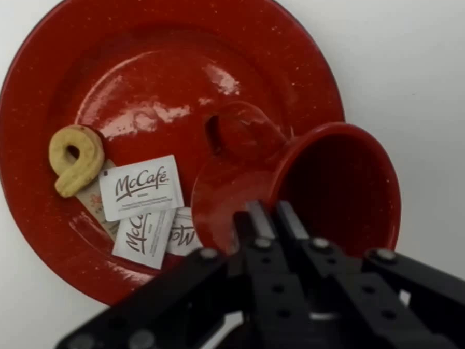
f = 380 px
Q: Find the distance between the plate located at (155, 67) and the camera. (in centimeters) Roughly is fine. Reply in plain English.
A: Along the camera's viewing axis, the plate located at (155, 67) is 29cm out.
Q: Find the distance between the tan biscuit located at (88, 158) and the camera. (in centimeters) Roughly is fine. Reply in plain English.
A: Along the camera's viewing axis, the tan biscuit located at (88, 158) is 29cm out.
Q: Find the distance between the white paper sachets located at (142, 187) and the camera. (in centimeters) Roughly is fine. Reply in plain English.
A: Along the camera's viewing axis, the white paper sachets located at (142, 187) is 30cm out.
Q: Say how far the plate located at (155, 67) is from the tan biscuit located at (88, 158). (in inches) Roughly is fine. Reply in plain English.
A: The direct distance between the plate located at (155, 67) and the tan biscuit located at (88, 158) works out to 3in.
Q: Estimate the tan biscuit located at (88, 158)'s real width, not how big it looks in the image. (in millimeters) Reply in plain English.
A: The real width of the tan biscuit located at (88, 158) is roughly 42mm.
